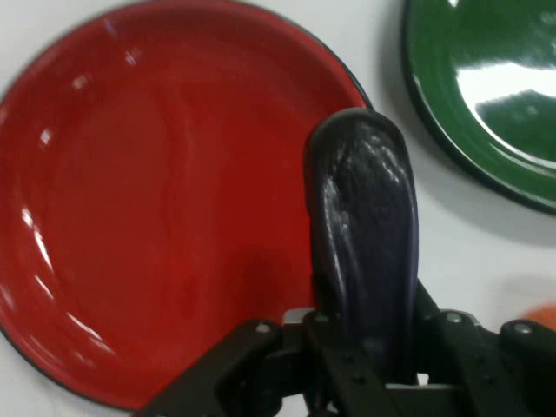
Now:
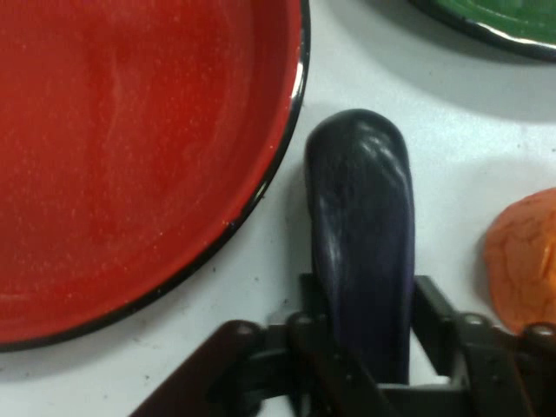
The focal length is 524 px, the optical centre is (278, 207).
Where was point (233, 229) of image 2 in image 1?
hidden
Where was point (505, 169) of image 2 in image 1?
[530, 283]
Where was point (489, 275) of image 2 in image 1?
hidden
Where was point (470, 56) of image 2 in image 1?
[506, 197]
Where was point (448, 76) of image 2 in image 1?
[490, 212]
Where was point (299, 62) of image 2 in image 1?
hidden
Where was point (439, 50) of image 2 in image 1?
[483, 192]
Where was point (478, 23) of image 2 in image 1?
[514, 187]
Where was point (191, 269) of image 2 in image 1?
hidden
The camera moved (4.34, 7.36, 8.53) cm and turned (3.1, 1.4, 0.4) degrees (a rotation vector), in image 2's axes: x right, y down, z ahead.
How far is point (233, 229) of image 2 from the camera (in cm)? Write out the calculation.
Match in image 1: hidden, so can't triangulate
Depth by eye ≈ 20.6 cm
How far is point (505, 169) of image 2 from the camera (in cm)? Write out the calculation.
Match in image 1: (530, 283)
Lens distortion: small
Without the rotation = (530, 283) rotated by (-3.1, -1.4, -0.4) degrees = (517, 309)
Shift in y = 309 - 169 = 140 px
Pixels from centre = 309 - 207 = 102 px
Depth = (focal length * move down - pixels from centre * move ahead) / shift = (524 * 7.36 - 102 * 8.53) / 140 = (3856.64 - 870.06) / 140 = 2986.58 / 140 = 21.3 cm
